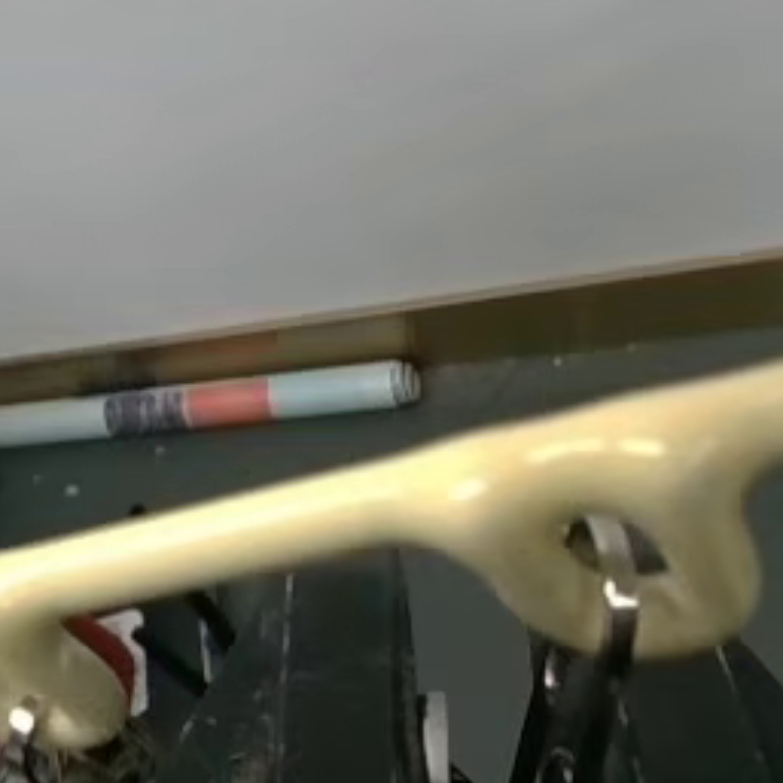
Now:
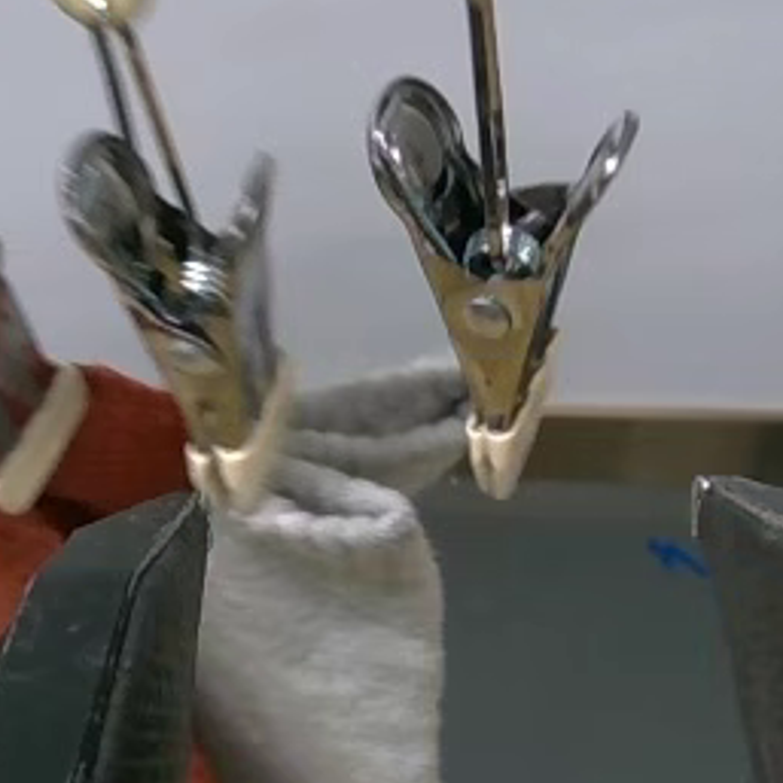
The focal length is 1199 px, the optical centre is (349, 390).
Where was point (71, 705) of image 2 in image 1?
on the gripper
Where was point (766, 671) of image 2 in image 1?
on the gripper
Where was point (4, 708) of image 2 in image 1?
on the gripper
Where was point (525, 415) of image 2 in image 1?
moved
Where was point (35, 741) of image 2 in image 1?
on the gripper
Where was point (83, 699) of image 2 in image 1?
on the gripper
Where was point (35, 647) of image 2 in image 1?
on the gripper
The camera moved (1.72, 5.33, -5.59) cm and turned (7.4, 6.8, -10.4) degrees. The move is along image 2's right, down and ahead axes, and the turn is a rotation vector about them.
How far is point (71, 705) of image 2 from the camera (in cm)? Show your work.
In image 1: it moves with the camera, so can't triangulate
Depth by eye ≈ 6.9 cm
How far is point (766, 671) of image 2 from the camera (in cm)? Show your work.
In image 1: it moves with the camera, so can't triangulate
Depth by eye ≈ 9.4 cm
